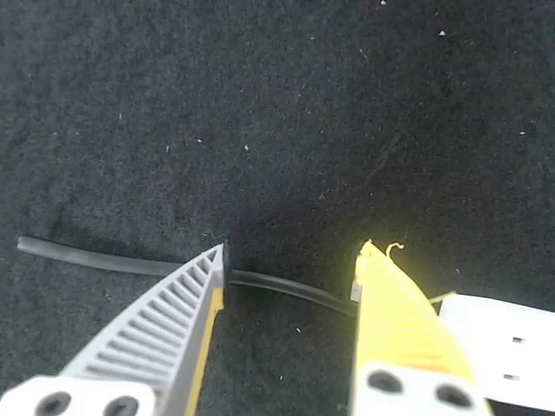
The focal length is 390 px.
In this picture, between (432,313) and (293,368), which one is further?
(293,368)

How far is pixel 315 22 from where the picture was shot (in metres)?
0.135

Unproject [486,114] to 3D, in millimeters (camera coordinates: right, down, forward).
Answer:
(77, -31, 140)

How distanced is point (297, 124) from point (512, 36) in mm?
84

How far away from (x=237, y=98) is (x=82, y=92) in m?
0.050

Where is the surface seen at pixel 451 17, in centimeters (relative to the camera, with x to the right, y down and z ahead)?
(6.5, -6.5, 13.9)

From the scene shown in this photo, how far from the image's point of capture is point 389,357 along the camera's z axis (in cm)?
8.2

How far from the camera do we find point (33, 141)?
12.7cm

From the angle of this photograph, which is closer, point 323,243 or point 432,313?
point 432,313

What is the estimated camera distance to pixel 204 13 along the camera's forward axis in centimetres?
13.2

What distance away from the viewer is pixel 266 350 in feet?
0.442

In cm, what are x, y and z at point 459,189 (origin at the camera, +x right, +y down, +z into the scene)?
(6.7, -0.5, 13.9)

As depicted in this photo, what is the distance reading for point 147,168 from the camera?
0.130m

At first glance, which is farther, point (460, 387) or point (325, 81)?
point (325, 81)

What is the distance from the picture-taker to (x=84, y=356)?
0.265 ft

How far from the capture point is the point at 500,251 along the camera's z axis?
0.461ft

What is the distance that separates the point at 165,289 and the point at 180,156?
49mm

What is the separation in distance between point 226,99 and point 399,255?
0.080 meters

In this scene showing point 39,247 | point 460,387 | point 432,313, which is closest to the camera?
point 460,387

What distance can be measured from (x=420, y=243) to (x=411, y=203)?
0.014 meters

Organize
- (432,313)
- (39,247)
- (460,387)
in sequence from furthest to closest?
(39,247), (432,313), (460,387)

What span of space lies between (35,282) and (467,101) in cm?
15.8

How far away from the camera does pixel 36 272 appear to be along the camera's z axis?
128 mm
